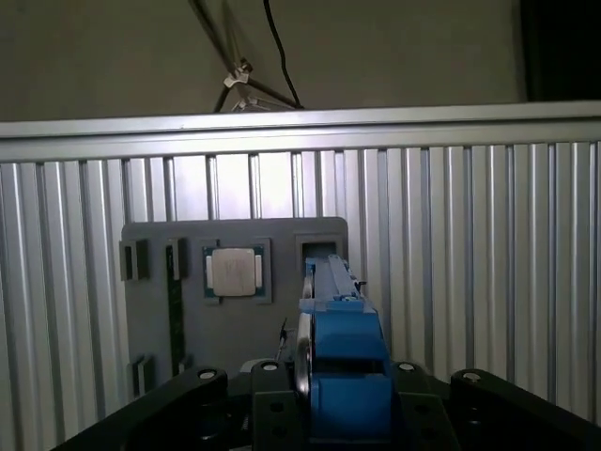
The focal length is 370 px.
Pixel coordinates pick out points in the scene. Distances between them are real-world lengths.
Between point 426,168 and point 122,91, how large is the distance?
1.058m

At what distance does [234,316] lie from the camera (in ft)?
1.106

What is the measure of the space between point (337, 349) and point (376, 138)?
10.40 inches

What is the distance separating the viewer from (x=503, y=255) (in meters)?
0.346

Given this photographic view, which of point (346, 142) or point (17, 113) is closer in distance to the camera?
point (346, 142)

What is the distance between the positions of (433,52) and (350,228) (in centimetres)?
100.5

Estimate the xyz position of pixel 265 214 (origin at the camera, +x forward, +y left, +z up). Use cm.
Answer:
(34.1, 3.2, 1.5)

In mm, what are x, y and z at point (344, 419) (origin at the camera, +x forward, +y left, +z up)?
(101, -12, -52)

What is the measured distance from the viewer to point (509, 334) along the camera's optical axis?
354 mm

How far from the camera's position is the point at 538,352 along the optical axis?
350 mm

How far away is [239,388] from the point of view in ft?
0.356

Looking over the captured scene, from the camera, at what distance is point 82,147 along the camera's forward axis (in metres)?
0.336

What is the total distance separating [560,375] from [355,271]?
0.222m

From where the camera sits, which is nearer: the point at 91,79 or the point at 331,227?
the point at 331,227

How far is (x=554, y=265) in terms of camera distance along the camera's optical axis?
0.348 metres

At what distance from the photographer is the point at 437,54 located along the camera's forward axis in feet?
3.656

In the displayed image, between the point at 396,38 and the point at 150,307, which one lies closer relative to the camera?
the point at 150,307

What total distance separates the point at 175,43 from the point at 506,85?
3.299 ft

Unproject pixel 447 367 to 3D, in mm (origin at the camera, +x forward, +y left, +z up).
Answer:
(350, -140, -130)

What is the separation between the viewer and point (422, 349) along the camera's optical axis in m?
0.348

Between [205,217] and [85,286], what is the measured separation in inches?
5.08
